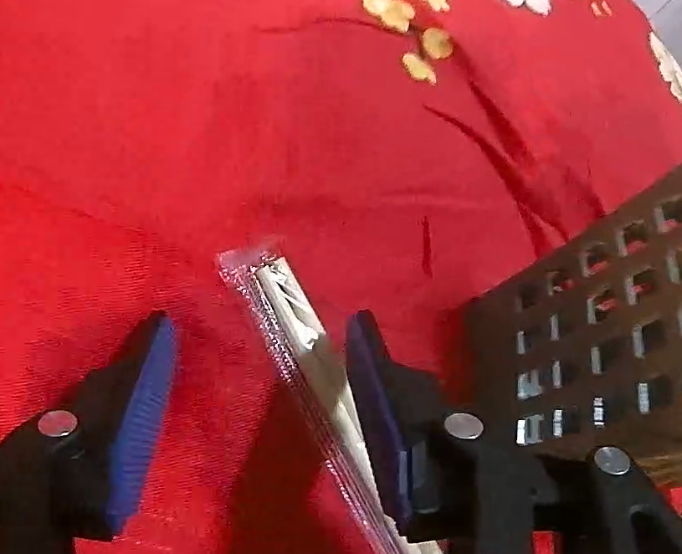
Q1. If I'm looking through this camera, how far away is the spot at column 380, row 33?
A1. 19.9 centimeters

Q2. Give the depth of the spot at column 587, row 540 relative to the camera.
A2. 6.5 centimeters

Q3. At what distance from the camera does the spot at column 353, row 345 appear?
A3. 11.7 centimeters

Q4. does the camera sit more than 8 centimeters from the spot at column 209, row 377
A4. yes

